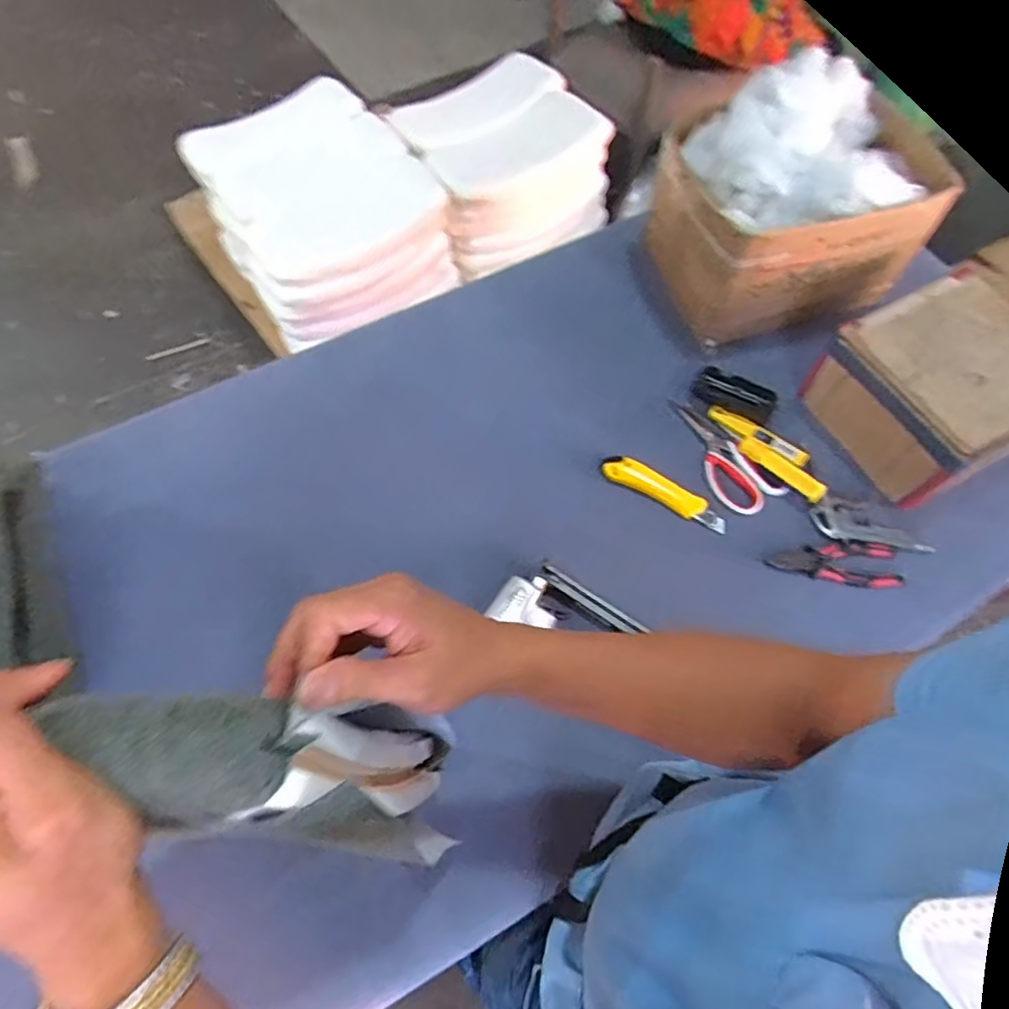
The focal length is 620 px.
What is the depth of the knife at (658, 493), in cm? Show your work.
Edge pixels: (602, 462), (725, 524)
True size parallel to the image plane ≈ 17.6 cm
Size in pixels = √((725 - 602)² + (524 - 462)²) = 138 px
Depth = focal length × true size / size in pixels = 620 × 17.6 / 138 = 79.1 cm
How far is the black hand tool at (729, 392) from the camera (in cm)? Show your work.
Edge pixels: (693, 381), (774, 410)
True size parallel to the image plane ≈ 11.7 cm
Size in pixels = √((774 - 693)² + (410 - 381)²) = 86 px
Depth = focal length × true size / size in pixels = 620 × 11.7 / 86 = 84.3 cm
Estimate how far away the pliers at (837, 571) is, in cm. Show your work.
Edge pixels: (762, 561), (902, 576)
True size parallel to the image plane ≈ 16.9 cm
Size in pixels = √((902 - 762)² + (576 - 561)²) = 141 px
Depth = focal length × true size / size in pixels = 620 × 16.9 / 141 = 74.3 cm
